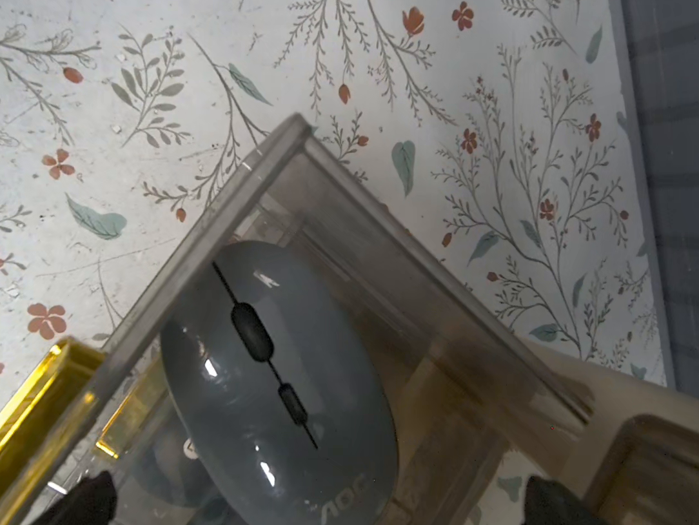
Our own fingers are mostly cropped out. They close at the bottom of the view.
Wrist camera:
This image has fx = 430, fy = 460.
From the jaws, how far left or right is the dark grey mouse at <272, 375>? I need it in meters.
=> left by 0.019 m
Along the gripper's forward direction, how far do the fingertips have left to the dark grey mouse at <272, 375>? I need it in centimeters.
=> ~5.3 cm
